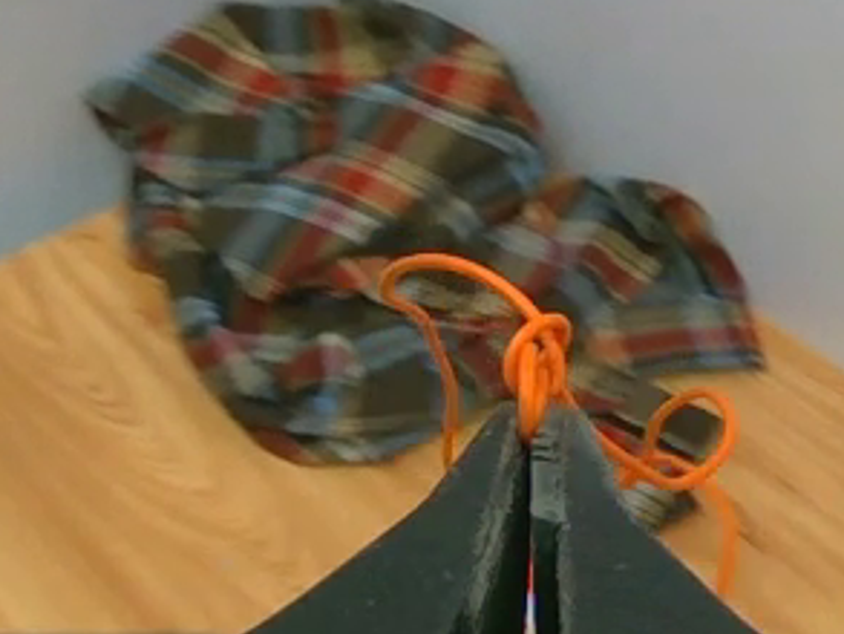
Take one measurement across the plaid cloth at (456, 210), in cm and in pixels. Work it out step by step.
Actual size ≈ 32.0 cm
Edge pixels: (138, 255), (648, 183)
Size in the image = √((648 - 138)² + (255 - 183)²) = 515 px
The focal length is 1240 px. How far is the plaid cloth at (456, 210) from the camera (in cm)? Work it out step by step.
Distance = focal length · actual size / size in the image = 1240 · 32.0 / 515 = 77.0 cm
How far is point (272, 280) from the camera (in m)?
0.709
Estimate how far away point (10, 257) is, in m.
0.774
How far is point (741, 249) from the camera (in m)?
0.766
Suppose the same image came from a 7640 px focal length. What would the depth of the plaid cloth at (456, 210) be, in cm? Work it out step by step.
Distance = focal length · actual size / size in the image = 7640 · 32.0 / 515 = 474.7 cm
